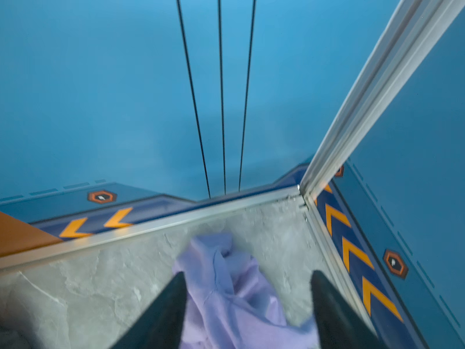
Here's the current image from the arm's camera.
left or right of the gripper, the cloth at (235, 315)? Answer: left
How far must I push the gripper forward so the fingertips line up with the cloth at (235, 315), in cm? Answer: 11.2
